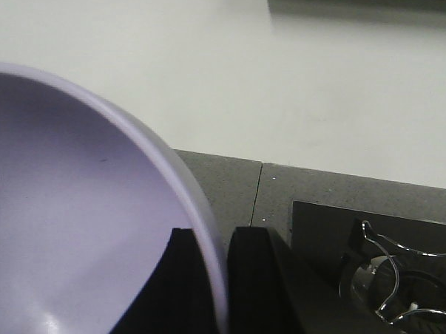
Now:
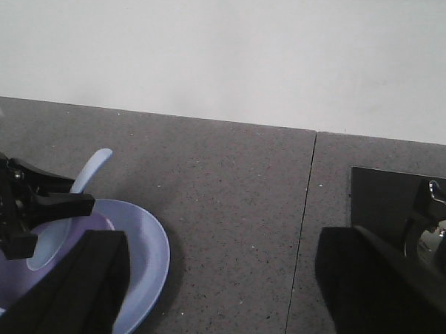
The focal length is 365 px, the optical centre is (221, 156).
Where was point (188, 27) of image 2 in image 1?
[136, 56]
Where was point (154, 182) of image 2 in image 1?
hidden
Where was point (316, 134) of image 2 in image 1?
[261, 166]
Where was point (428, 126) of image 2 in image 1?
[364, 162]
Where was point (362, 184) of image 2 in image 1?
[302, 219]
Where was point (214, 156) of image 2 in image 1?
hidden
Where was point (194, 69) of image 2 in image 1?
[142, 96]
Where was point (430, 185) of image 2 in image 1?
[363, 225]
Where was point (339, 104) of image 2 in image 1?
[284, 138]
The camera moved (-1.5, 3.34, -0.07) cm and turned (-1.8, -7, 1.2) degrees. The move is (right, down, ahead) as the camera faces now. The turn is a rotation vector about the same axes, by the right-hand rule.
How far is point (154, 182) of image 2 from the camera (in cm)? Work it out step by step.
Same point in image 1: hidden, so can't triangulate
Depth ≈ 56.9 cm
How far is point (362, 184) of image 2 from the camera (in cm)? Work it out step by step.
Same point in image 1: (302, 219)
Lens distortion: small
Without the rotation = (302, 219) rotated by (1.8, 7, -1.2) degrees = (351, 207)
Parallax in y = 207 - 184 = 23 px
Pixels from centre = 207 - 156 = 51 px
Depth = (focal length × move down - pixels from centre × move ahead) / parallax = (365 × 3.34 - 51 × (-0.07)) / 23 = (1219.1 - (-3.57)) / 23 = 1222.67 / 23 = 53.2 cm
